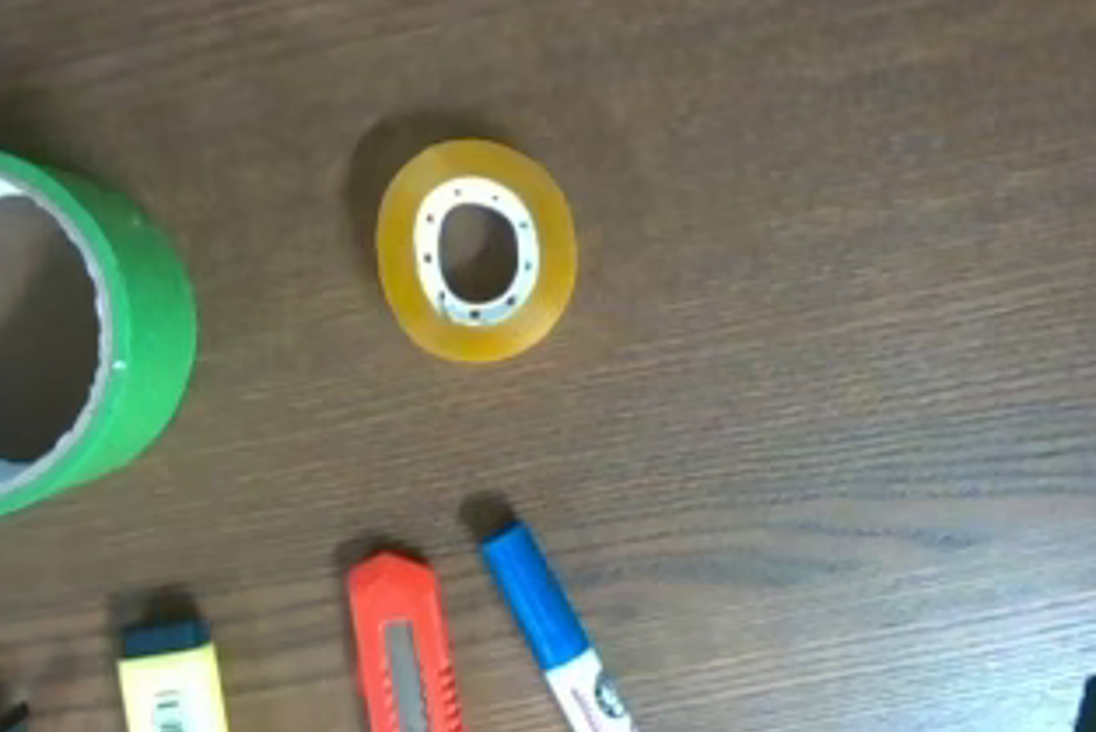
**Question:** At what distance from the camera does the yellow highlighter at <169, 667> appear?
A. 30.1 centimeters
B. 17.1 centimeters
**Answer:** A

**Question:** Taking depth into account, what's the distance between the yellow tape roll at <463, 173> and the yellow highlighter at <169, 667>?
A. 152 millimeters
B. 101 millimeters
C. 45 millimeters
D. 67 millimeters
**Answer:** A

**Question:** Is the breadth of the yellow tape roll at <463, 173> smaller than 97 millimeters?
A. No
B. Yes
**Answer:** B

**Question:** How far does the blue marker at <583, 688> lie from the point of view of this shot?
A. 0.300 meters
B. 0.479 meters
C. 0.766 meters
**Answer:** A

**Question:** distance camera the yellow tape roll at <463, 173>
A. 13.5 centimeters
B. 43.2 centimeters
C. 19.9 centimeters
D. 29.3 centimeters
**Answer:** D

